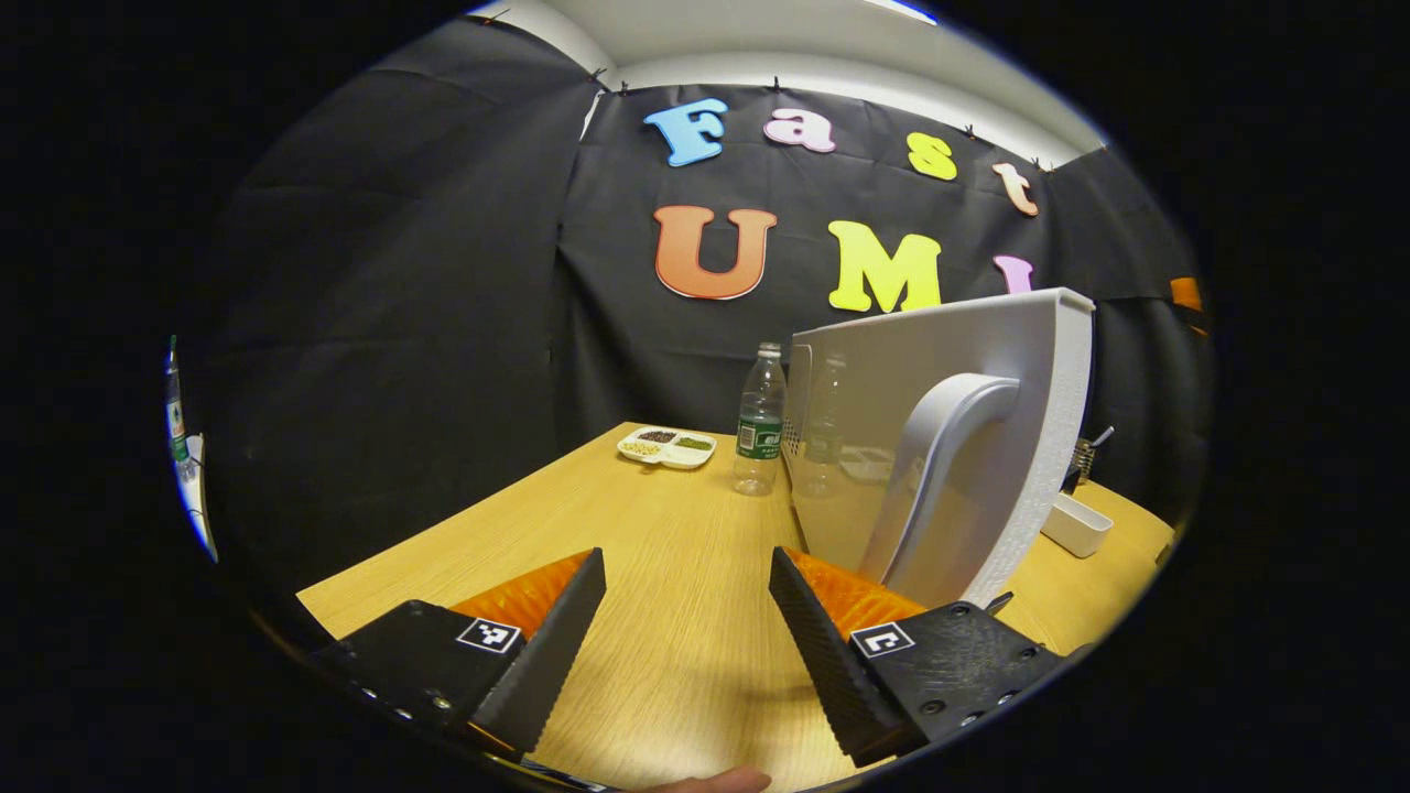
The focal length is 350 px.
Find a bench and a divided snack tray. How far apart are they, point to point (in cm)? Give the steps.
Bench: pixel (617, 529), depth ≈ 32.4 cm
Divided snack tray: pixel (666, 446), depth ≈ 56.8 cm
Difference in the image plane ≈ 6.8 cm
Depth difference = 56.8 - 32.4 = 24.4 cm
Distance = √(difference in the image plane² + depth difference²) = √(6.8² + 24.4²) = 25.3 cm
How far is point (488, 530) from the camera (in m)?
0.28
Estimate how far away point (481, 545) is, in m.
0.25
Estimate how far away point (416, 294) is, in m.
0.46
